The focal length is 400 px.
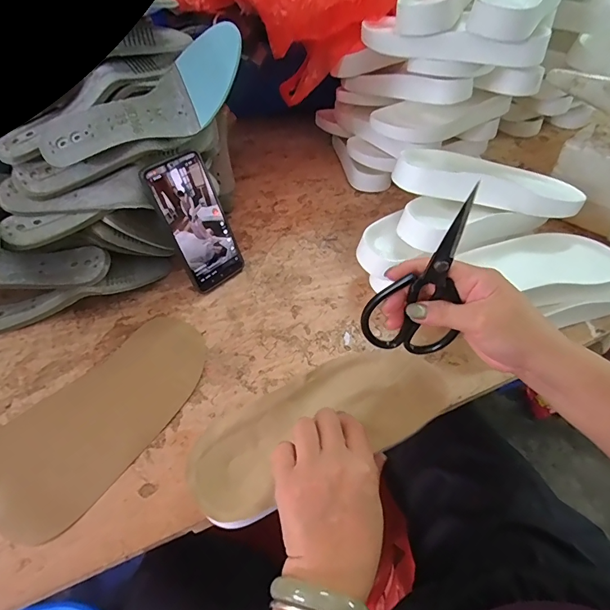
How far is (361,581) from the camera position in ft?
0.878

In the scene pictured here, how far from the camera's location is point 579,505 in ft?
3.340

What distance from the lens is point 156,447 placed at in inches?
15.13

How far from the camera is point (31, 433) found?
396 millimetres

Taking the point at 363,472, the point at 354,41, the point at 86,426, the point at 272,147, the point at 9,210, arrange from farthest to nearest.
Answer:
the point at 272,147
the point at 354,41
the point at 9,210
the point at 86,426
the point at 363,472

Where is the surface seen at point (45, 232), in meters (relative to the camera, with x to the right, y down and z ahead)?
(-0.290, -0.081, 0.445)

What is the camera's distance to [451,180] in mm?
485

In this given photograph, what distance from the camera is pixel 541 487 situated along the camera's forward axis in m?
0.502

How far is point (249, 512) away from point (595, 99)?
25.87 inches

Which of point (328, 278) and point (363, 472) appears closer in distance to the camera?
point (363, 472)

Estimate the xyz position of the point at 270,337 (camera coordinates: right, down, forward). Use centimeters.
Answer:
(-4.1, 3.9, 47.2)

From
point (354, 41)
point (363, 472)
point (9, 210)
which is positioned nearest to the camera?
point (363, 472)

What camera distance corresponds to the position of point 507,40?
471 millimetres

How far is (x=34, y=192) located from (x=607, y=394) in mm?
591

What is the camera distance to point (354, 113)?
2.193 feet

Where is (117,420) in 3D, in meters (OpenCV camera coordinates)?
(-0.193, 0.119, 0.410)

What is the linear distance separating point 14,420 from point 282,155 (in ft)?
1.924

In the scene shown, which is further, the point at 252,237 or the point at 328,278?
the point at 252,237

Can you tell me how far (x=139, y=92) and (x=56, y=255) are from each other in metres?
0.219

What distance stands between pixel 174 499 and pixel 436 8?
629mm

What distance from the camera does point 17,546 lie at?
32.9 centimetres

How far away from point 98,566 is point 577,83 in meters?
0.780

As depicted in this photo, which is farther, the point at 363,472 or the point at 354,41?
the point at 354,41
